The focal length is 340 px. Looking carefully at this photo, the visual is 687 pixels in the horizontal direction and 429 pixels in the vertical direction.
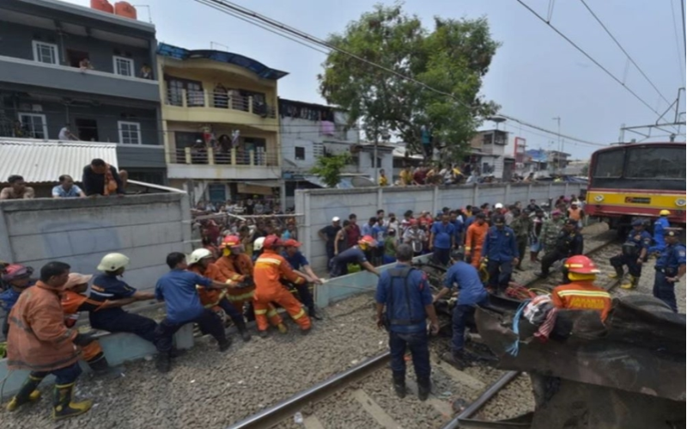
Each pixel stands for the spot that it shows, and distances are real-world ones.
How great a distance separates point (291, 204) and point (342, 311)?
15.4 metres

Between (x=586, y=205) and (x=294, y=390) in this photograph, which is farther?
(x=586, y=205)

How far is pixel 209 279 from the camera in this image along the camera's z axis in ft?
15.7

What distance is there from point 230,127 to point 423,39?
37.9 ft

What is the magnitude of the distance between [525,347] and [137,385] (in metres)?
4.38

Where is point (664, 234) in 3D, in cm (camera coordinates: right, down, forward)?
(580, 36, 610)

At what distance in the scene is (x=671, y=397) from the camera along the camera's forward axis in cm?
201

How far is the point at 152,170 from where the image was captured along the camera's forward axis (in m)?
16.9

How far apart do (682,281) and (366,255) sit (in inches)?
296

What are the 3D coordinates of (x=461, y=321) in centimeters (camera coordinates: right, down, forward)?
(160, 144, 456)

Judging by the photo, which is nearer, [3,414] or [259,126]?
[3,414]

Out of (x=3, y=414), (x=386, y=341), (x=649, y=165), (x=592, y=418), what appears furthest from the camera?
(x=649, y=165)

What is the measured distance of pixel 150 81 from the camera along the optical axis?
16188 mm

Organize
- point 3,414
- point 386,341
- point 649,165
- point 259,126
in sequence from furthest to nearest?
point 259,126 → point 649,165 → point 386,341 → point 3,414

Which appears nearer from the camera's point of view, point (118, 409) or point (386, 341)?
point (118, 409)

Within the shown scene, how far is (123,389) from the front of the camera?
13.5 ft

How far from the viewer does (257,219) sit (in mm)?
8773

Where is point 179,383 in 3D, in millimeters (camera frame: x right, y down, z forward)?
(-2049, 2108, 4227)

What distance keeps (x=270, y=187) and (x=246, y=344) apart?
16127 mm

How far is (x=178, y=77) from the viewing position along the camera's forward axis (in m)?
17.7

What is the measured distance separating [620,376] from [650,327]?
373 mm

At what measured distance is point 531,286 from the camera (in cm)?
775

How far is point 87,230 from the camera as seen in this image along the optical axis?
5.73 metres
